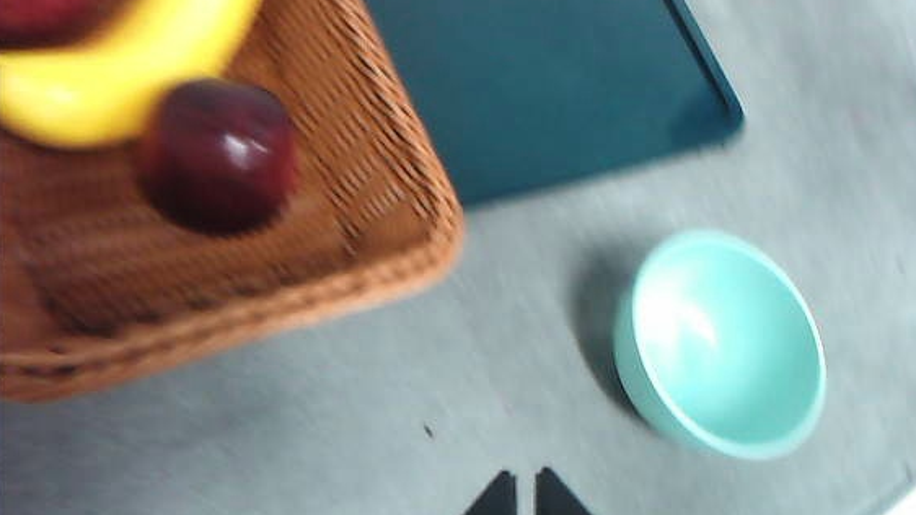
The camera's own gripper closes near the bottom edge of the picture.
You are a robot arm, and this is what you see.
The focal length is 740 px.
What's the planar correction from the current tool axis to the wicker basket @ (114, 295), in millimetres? Move the gripper 172 millimetres to the left and 30 millimetres down.
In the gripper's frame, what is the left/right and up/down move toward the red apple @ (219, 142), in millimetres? In the end effector's frame, pointing the fingers straight at the red apple @ (219, 142) calls for a shift of 121 millimetres to the left and 32 millimetres up.
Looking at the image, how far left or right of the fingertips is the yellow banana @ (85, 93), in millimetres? Estimate: 174 millimetres to the left.
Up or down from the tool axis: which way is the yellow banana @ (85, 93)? For pointing at the yellow banana @ (85, 93), the required vertical shift in the gripper frame is up.
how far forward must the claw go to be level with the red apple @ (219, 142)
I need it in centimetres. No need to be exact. Still 19 centimetres.
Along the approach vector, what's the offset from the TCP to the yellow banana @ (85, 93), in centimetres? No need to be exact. I'd say 20 centimetres.
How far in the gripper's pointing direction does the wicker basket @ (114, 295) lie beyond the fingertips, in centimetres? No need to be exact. Around 19 centimetres forward.
